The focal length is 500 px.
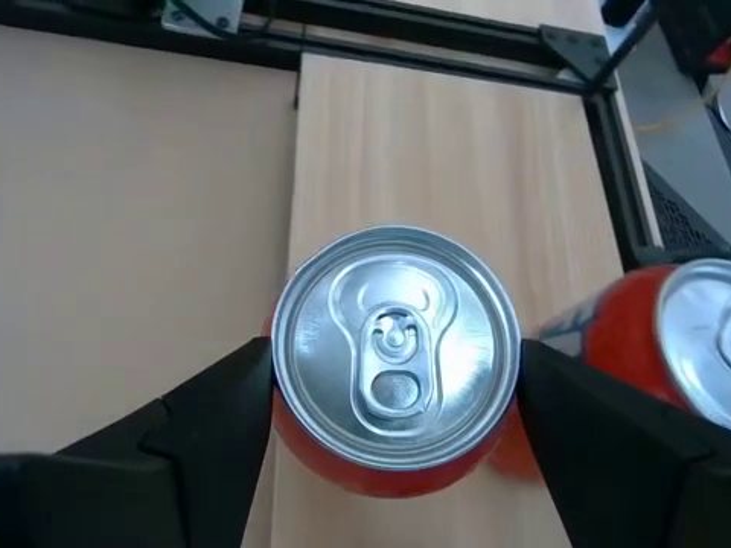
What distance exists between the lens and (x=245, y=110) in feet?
1.16

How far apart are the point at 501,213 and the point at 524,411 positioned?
20.3 centimetres

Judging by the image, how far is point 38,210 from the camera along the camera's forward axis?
0.29 m

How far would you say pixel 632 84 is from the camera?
5.736 ft

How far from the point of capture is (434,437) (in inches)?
3.80

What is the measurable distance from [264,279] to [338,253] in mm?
199

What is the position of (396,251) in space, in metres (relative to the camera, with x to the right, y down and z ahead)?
(0.007, -0.005, 0.109)

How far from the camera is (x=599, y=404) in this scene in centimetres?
7.6

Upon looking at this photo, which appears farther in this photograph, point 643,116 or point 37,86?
point 643,116

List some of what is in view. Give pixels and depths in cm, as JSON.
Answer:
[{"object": "shelf", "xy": [450, 152], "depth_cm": 29.9}, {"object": "red can", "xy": [393, 366], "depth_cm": 10.1}]

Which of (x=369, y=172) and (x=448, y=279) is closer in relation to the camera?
(x=448, y=279)

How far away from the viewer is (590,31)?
0.42 metres

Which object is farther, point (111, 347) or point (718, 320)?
point (111, 347)

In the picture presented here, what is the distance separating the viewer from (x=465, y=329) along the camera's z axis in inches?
4.14

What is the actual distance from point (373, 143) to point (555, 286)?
0.13 m

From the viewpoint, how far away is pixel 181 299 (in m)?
0.28

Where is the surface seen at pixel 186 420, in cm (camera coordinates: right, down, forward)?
(-2.5, 2.0, 6.7)

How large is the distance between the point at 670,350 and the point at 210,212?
0.26m
